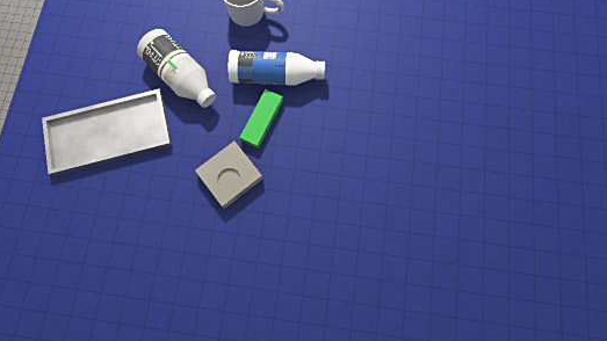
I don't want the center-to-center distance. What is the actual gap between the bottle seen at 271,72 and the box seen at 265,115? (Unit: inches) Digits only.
0.4
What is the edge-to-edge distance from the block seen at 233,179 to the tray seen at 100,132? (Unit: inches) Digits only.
2.6
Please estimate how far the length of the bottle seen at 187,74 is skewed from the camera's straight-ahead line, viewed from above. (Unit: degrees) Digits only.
46
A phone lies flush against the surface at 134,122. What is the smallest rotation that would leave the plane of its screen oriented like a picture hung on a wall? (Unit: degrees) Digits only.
90
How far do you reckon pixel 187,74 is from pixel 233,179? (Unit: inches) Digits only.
7.2
